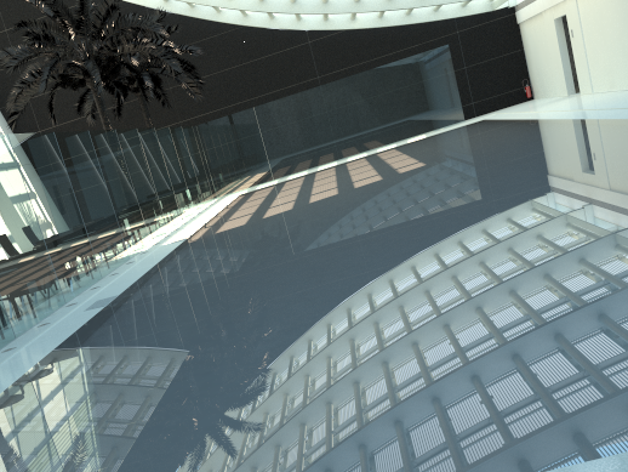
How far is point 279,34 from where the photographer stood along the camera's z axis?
4123 centimetres

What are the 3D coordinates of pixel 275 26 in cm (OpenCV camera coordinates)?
(-144, -722, 4065)

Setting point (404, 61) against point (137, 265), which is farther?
point (404, 61)

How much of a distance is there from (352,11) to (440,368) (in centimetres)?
2931

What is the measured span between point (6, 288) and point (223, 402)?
806cm

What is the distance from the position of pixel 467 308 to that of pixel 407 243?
14.8 feet

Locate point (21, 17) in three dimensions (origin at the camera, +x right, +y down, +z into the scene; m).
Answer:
(-10.82, -7.85, 41.26)

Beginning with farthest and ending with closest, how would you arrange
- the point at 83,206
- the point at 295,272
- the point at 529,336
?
the point at 83,206
the point at 295,272
the point at 529,336

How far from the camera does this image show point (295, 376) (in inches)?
278

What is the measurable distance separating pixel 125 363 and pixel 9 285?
17.3 ft

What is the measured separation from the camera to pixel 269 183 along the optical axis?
39.7 meters

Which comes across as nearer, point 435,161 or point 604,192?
point 604,192

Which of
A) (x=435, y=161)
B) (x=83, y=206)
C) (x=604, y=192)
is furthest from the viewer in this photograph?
(x=435, y=161)

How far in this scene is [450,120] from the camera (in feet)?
132

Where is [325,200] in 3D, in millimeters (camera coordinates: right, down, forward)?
(223, -680, 22770)

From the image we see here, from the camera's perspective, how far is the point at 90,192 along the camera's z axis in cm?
2063

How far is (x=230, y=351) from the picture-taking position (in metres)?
8.68

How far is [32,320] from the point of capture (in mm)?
14753

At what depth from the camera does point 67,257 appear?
1758 cm

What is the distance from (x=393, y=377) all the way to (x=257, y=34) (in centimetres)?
3591

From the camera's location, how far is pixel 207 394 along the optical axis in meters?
7.26

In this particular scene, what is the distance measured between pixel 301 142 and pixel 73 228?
2223 cm
